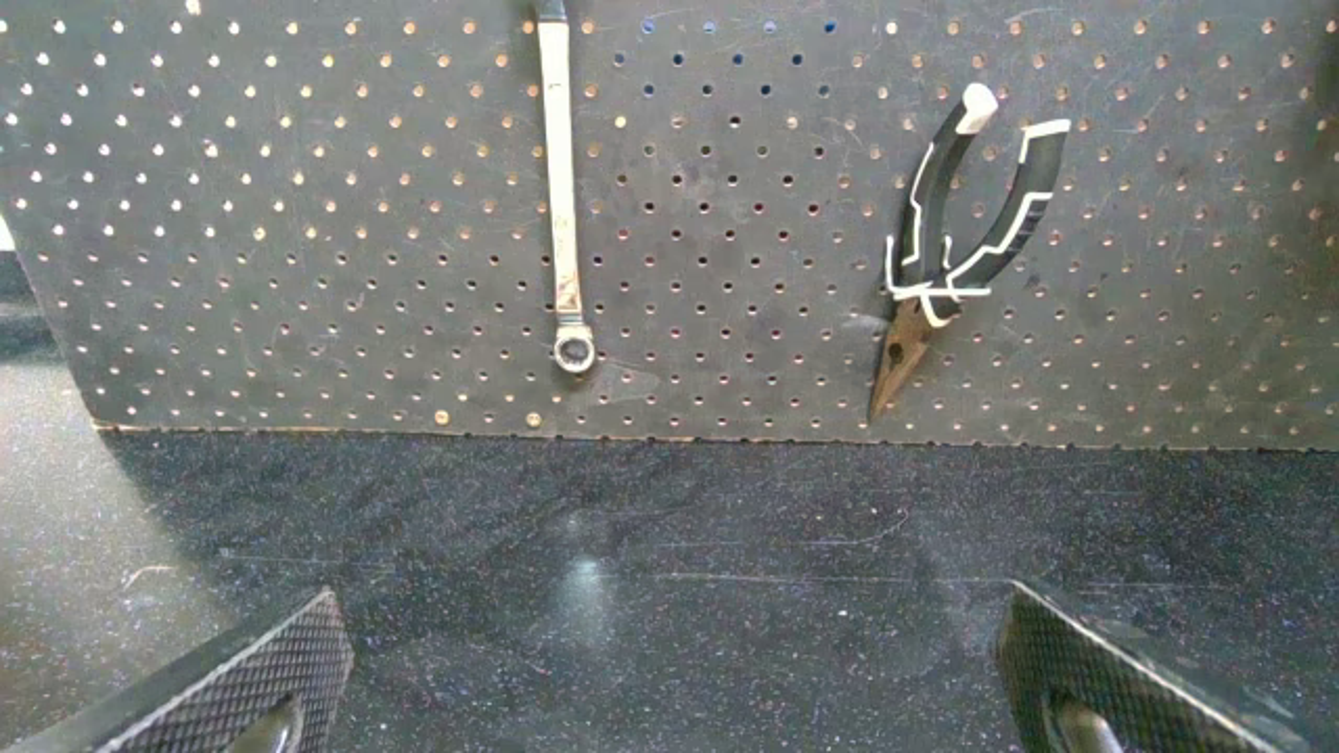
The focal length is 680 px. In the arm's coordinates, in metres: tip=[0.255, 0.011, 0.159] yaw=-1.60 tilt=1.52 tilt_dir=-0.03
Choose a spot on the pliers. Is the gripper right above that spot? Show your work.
Pliers: pixel (992, 252)
Going straight down, the gripper lands: below the picture
Gap right in the picture ≈ 0.129 m
Gap up in the picture ≈ 0.219 m
Picture right, in the arm's axes = (cos(yaw), sin(yaw)) = (cos(-1.60), sin(-1.60)) = (-0.029, -1.000)
Picture up, in the arm's axes = (-sin(yaw), cos(yaw)) = (1.000, -0.029)
Move = gap right * picture right + gap up * picture up = 0.129 * (-0.029, -1.000) + 0.219 * (1.000, -0.029) = (0.215, -0.135) m
Goal = tip + move = (0.255, 0.011) + (0.215, -0.135) = (0.470, -0.124) m
Length of the move = sqrt(0.215^2 + (-0.135)^2) = 0.254 m
Lined up (within 0.02 m)? 0.254 >= 0.02, so no
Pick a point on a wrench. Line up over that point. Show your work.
Wrench: pixel (561, 191)
Going straight down, the gripper lands: below the picture
Gap right in the picture ≈ -0.060 m
Gap up in the picture ≈ 0.247 m
Picture right, in the arm's axes = (cos(yaw), sin(yaw)) = (cos(-1.60), sin(-1.60)) = (-0.029, -1.000)
Picture up, in the arm's axes = (-sin(yaw), cos(yaw)) = (1.000, -0.029)
Move = gap right * picture right + gap up * picture up = -0.060 * (-0.029, -1.000) + 0.247 * (1.000, -0.029) = (0.249, 0.053) m
Goal = tip + move = (0.255, 0.011) + (0.249, 0.053) = (0.504, 0.064) m
Length of the move = sqrt(0.249^2 + 0.053^2) = 0.255 m
Lined up to begin with (within 0.02 m)? 0.255 >= 0.02, so no
